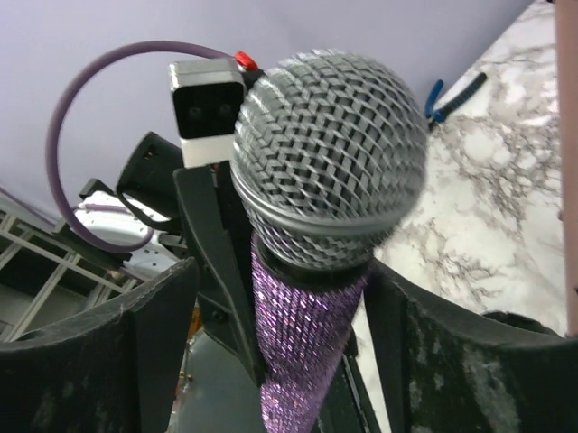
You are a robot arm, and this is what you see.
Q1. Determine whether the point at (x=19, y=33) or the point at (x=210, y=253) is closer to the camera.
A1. point at (x=210, y=253)

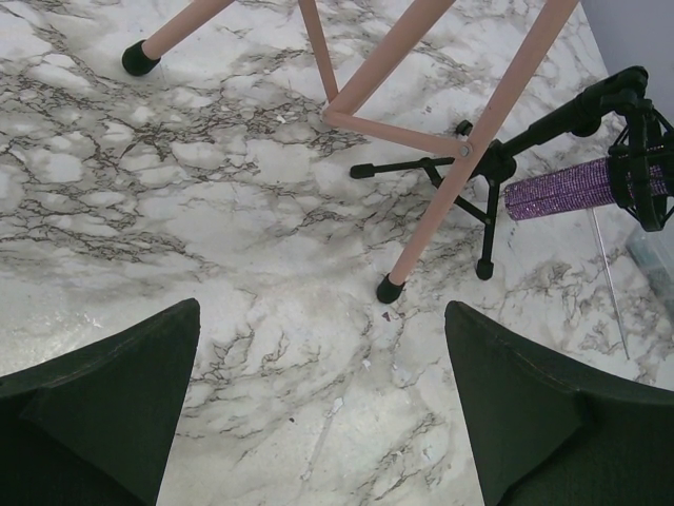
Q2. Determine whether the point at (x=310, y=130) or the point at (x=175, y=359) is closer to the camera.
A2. point at (x=175, y=359)

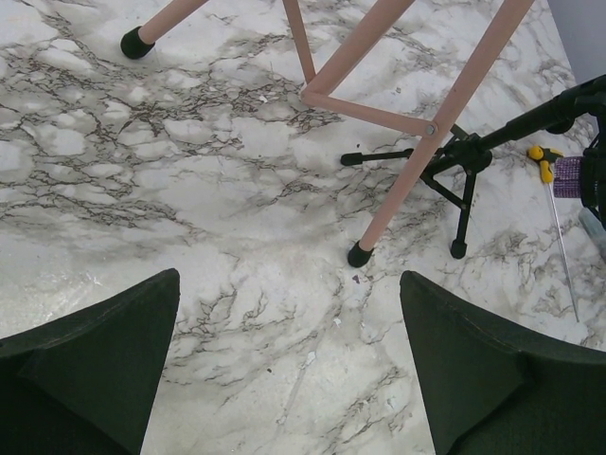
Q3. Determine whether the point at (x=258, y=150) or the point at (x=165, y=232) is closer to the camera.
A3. point at (x=165, y=232)

